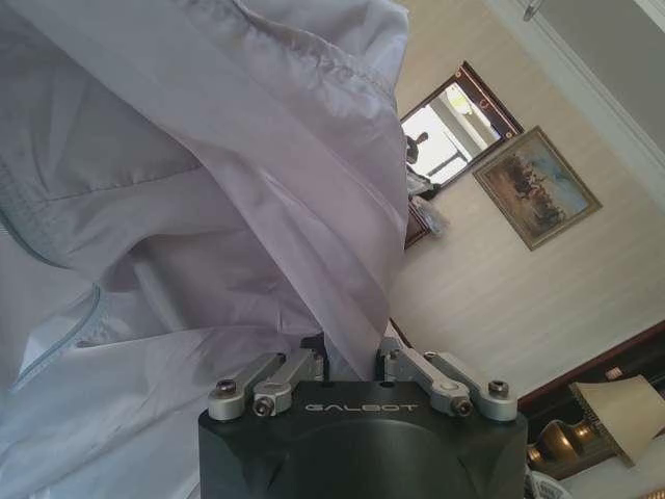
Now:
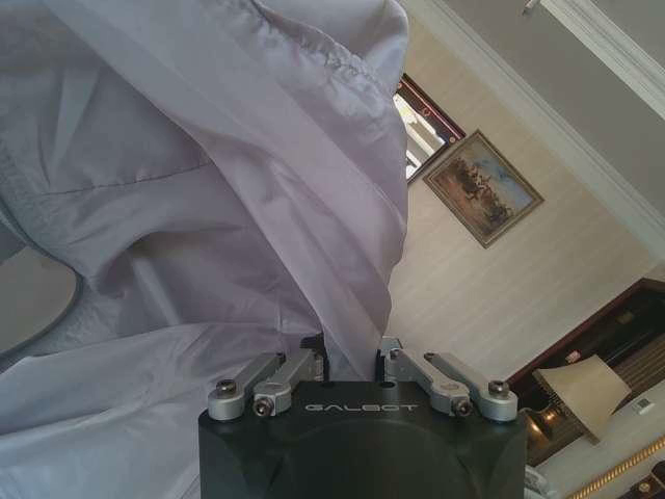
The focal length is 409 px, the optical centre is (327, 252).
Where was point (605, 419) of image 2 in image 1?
[643, 443]
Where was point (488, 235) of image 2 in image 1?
[536, 237]
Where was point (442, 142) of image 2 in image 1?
[497, 137]
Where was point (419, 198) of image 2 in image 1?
[466, 193]
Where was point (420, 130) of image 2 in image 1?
[474, 122]
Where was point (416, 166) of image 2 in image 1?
[466, 160]
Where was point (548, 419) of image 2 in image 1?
[580, 435]
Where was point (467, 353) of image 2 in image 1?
[499, 356]
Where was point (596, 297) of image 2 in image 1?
[648, 314]
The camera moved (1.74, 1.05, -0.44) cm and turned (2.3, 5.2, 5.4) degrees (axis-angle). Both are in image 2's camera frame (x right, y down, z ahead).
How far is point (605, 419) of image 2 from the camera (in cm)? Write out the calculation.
Same point in image 1: (643, 443)
Lens distortion: small
Without the rotation = (643, 443) rotated by (-2.3, -5.2, -5.4) degrees = (608, 423)
Disparity in y = 423 - 419 = 4 px, too small to triangulate
Depth ~ 202.4 cm
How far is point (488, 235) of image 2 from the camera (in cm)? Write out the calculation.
Same point in image 1: (536, 237)
Lens distortion: small
Without the rotation = (536, 237) rotated by (-2.3, -5.2, -5.4) degrees = (489, 237)
Disparity in y = 237 - 235 = 2 px, too small to triangulate
Depth ~ 345.2 cm
